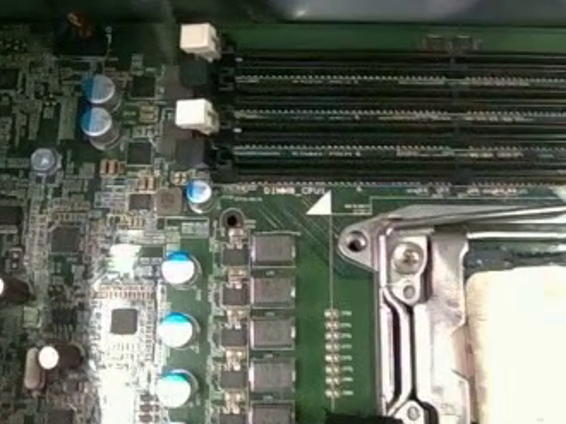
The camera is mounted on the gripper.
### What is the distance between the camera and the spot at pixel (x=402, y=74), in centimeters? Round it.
19 cm.

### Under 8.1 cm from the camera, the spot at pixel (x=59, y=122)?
No.

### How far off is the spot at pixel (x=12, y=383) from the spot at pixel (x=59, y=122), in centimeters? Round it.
7 cm.

